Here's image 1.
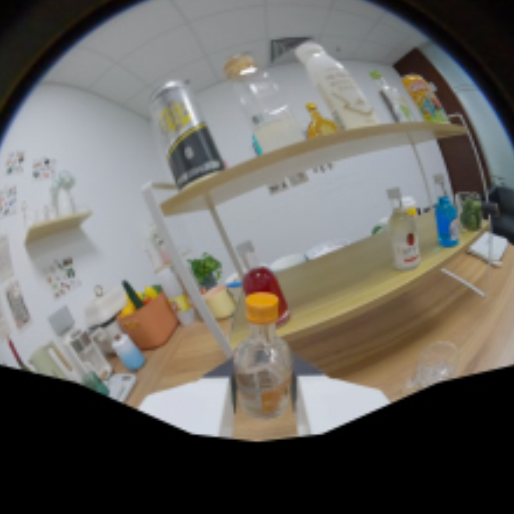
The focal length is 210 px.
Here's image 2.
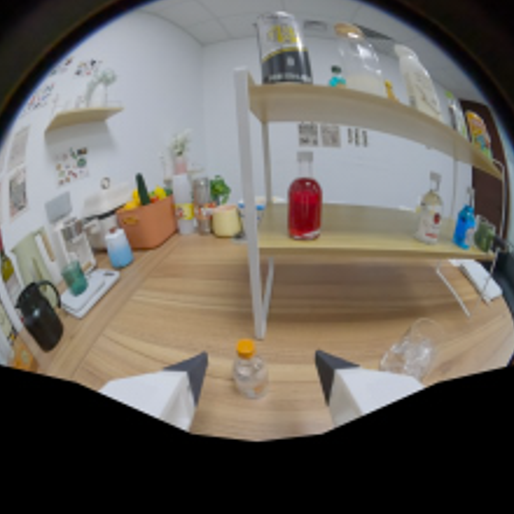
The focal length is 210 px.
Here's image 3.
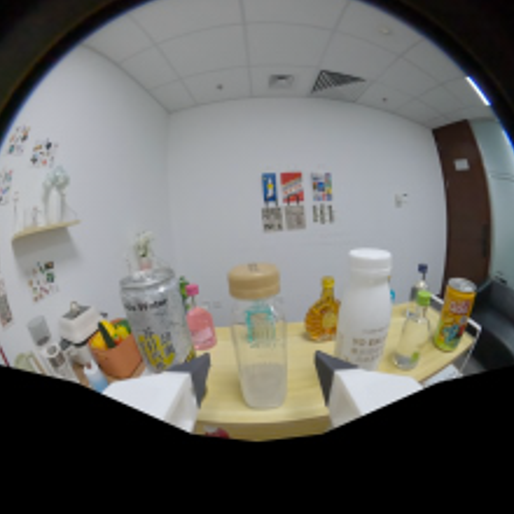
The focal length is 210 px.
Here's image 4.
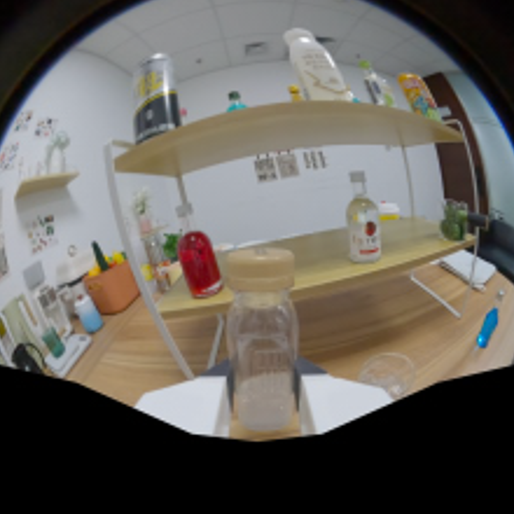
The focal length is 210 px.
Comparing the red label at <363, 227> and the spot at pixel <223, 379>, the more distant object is the red label at <363, 227>.
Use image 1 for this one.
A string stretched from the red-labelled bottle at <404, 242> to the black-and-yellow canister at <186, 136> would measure 0.259 m.
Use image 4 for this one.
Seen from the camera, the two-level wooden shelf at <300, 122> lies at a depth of 0.172 m.
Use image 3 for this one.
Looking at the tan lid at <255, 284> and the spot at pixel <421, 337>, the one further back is the spot at pixel <421, 337>.
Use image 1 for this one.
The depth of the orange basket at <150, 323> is 0.576 m.
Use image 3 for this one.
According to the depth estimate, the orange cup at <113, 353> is 0.500 m from the camera.
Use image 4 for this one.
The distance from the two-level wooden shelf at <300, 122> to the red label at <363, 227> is 0.126 m.
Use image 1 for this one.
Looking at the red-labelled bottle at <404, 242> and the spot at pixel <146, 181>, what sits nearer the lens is the red-labelled bottle at <404, 242>.
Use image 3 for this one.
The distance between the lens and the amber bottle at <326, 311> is 0.265 m.
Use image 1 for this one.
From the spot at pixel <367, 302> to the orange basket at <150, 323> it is 0.627 m.
